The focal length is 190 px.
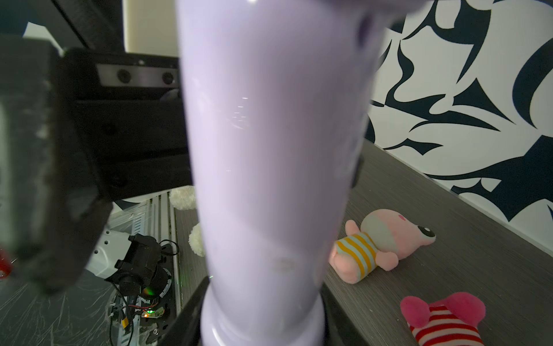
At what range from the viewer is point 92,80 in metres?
0.086

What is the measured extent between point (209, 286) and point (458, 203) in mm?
648

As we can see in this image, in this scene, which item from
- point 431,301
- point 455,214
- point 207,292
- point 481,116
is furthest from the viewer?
point 455,214

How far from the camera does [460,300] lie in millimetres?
287

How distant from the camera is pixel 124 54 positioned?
8.8 centimetres

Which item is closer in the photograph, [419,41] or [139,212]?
[419,41]

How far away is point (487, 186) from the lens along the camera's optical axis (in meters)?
0.448

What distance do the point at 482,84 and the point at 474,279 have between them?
0.366 metres

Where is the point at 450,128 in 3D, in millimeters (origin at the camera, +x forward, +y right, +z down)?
(479, 456, -106)

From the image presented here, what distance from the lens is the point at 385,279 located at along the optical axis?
0.393 metres

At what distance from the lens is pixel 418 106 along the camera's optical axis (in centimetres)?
52.7

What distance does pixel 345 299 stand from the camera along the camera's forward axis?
38.0 cm

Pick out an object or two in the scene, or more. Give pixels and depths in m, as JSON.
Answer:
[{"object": "pink plush toy", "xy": [385, 240], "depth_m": 0.363}, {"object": "red-striped plush toy", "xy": [442, 323], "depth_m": 0.285}]

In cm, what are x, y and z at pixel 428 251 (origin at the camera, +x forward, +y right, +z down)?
(41.6, 35.0, 15.4)

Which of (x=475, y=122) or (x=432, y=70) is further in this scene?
(x=432, y=70)

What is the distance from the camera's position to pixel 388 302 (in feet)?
1.195

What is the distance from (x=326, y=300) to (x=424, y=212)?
0.548 metres

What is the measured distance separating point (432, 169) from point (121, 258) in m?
0.767
